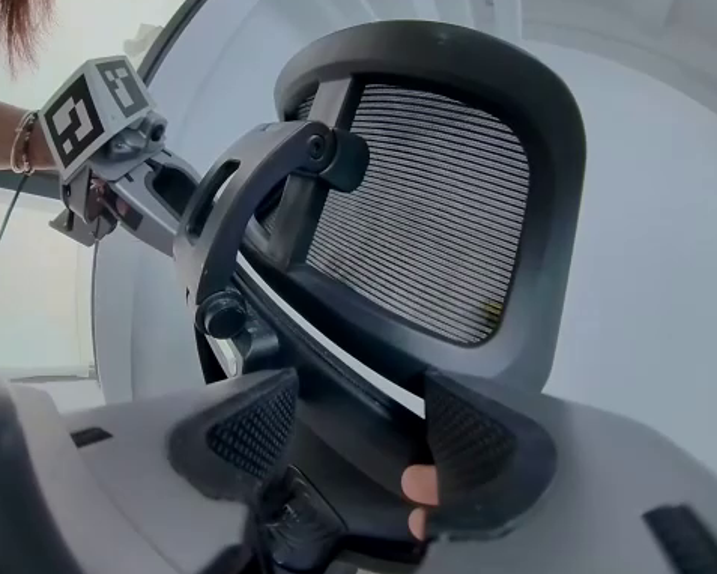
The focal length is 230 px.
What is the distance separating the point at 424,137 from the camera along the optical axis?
0.105m

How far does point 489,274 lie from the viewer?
0.350 ft

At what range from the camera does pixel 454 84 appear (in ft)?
0.284

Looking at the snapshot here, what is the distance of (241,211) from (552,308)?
0.541 ft

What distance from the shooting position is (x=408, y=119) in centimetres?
10.5

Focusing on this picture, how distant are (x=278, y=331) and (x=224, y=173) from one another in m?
0.095

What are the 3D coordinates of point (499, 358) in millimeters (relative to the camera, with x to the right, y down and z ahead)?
(68, 36, 99)

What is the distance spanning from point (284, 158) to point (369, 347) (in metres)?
0.101

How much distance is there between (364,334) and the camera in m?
0.109

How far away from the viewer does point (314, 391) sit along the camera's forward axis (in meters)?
0.105

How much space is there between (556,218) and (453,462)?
4.76 inches

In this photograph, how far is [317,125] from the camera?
0.096 m

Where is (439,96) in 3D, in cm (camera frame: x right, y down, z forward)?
(4.5, -10.3, 9.5)

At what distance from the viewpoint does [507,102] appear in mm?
81

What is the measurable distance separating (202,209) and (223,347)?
81mm

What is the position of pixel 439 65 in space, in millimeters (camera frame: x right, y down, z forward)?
(43, -116, 83)

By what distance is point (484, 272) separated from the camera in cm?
10.7
